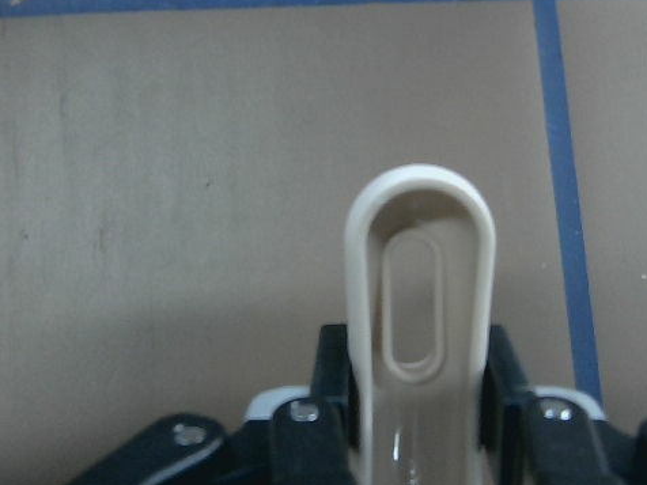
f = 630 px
Input: Is it point 189,480 or point 166,135 that's closer to the camera?
Output: Point 189,480 is closer.
Input: Distance of point 407,329 from the lens (cm)?
Output: The camera is 22.5 centimeters from point 407,329.
Input: Please compare point 272,196 and point 557,480 and say which is nearer to the camera.
Output: Going with point 557,480.
Input: the depth at point 176,264 (cm)?
Output: Around 23.1 centimeters.
Input: Say the depth of point 419,14. (Unit: cm)
Output: The camera is 24.1 centimeters from point 419,14.
Input: How far apart, point to point, are point 557,480 and point 176,264 (cm)?
Output: I'd say 17.0 centimeters.
Input: Find the real distance, not the image one, between point 166,135 and point 407,329. (Unit: cm)
Output: Estimated: 11.3 centimeters.
